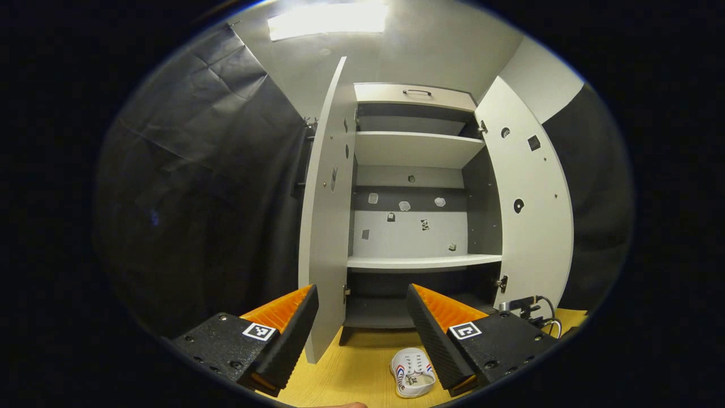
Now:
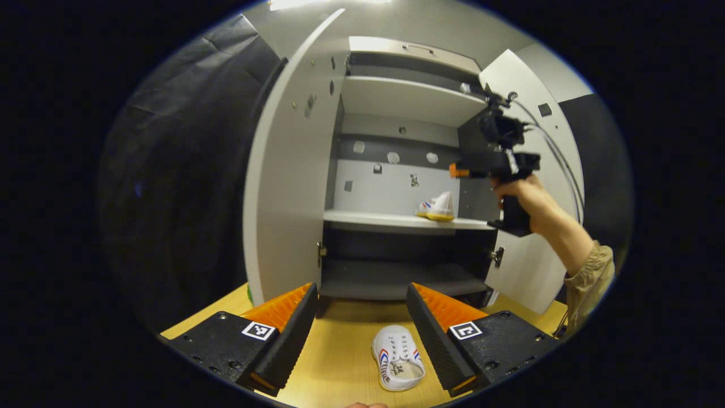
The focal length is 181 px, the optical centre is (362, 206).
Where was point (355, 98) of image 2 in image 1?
[366, 151]
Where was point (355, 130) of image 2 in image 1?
[369, 181]
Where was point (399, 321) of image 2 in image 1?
[415, 344]
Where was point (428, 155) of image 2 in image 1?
[436, 200]
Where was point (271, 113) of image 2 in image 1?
[311, 196]
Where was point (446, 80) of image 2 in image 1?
[445, 122]
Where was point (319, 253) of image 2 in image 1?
[344, 293]
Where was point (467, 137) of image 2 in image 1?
[471, 178]
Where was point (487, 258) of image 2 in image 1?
[494, 286]
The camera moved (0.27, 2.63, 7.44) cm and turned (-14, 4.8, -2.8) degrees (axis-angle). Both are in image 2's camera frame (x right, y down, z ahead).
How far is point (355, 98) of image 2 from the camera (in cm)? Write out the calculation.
Match in image 1: (366, 151)
Lens distortion: too large to triangulate
Depth ≈ 49.4 cm
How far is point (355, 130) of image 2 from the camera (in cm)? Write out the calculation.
Match in image 1: (369, 181)
Lens distortion: too large to triangulate
Depth ≈ 63.6 cm
